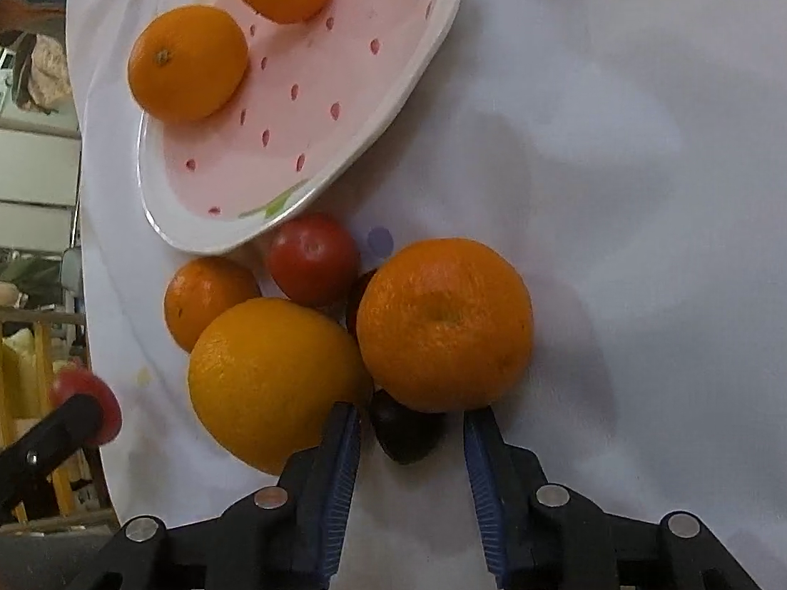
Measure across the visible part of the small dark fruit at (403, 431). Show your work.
True size ≈ 2.0 cm
Edge pixels: (370, 418), (436, 445)
Size in pixels = √((436 - 370)² + (445 - 418)²) = 71 px
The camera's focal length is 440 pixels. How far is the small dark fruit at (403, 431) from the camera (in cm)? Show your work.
Distance from the camera = focal length × true size / size in pixels = 440 × 2.0 / 71 = 12.4 cm
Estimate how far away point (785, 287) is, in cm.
6.8
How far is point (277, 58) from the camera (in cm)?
18.3
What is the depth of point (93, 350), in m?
0.231
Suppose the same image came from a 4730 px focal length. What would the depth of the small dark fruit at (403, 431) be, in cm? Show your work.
Distance from the camera = focal length × true size / size in pixels = 4730 × 2.0 / 71 = 133.2 cm
